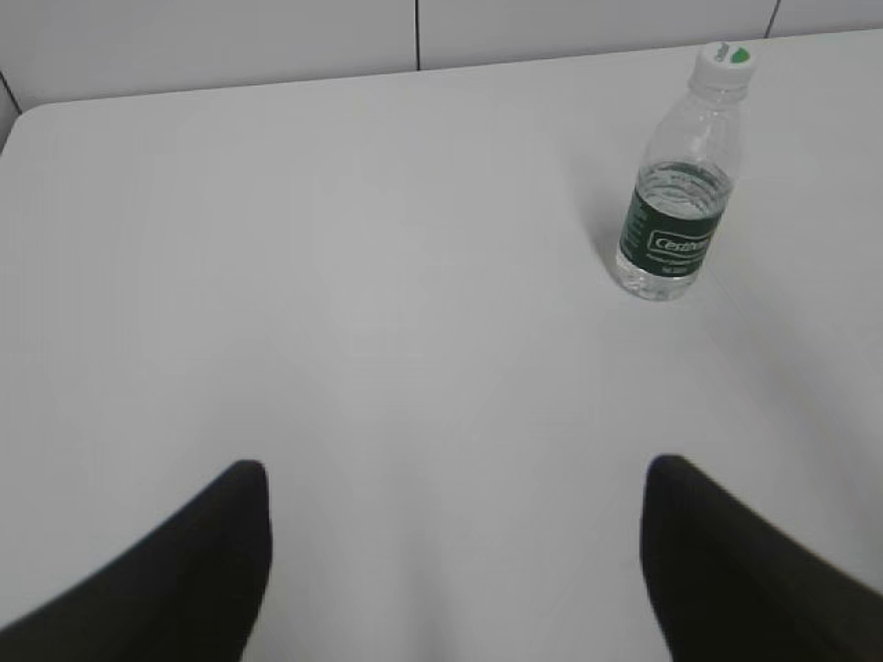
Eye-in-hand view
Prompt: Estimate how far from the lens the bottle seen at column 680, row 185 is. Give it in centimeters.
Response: 42.1

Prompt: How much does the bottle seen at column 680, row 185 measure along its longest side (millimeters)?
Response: 174

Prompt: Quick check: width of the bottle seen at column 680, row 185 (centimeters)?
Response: 5.6

